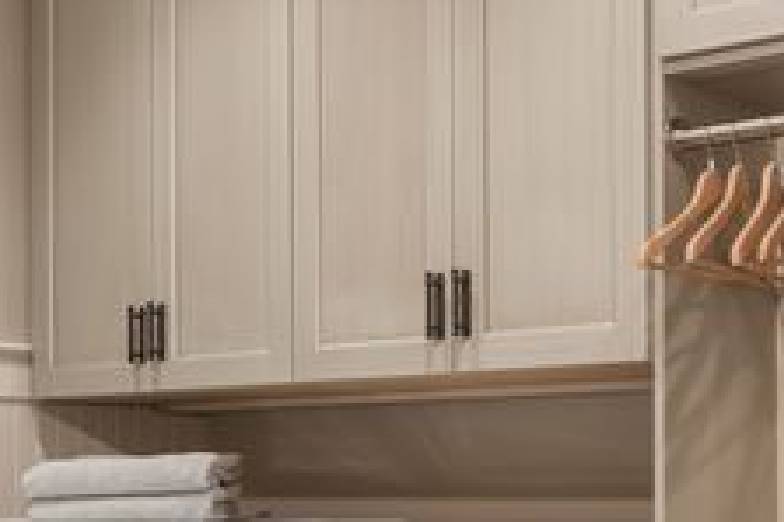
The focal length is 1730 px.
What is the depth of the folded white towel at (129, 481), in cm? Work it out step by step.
Endpoints: (22, 481), (240, 469)
Actual span ~ 39.7 cm
Span in the image = sqrt((240 - 22)**2 + (481 - 469)**2) = 218 px
Depth = focal length * actual span / span in the image = 1730 * 39.7 / 218 = 315.1 cm
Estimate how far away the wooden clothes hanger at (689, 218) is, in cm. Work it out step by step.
Endpoints: (739, 161), (653, 270)
Actual span ~ 20.6 cm
Span in the image = sqrt((739 - 653)**2 + (270 - 161)**2) = 139 px
Depth = focal length * actual span / span in the image = 1730 * 20.6 / 139 = 256.4 cm
